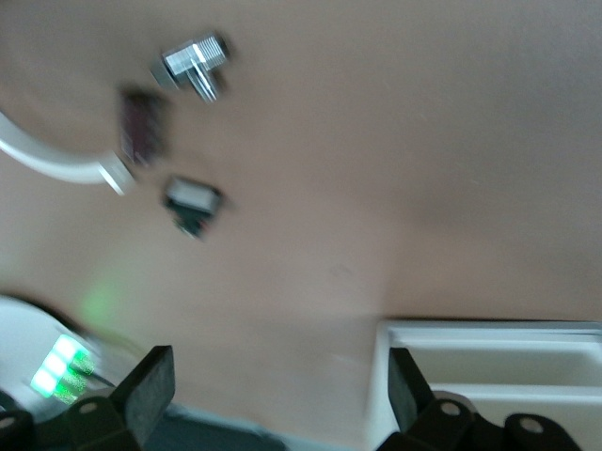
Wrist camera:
L/R of the small black switch w.r.t. gripper ... left
gripper-frame in-plane end effector move to the metal fitting ... 7.2 cm to the left, then 17.3 cm up
the dark block lateral side relative to the gripper ... left
the metal fitting along-axis offset from the jaw tips ... 11.9 cm
the small black switch along-axis offset from the jaw tips ... 18.9 cm
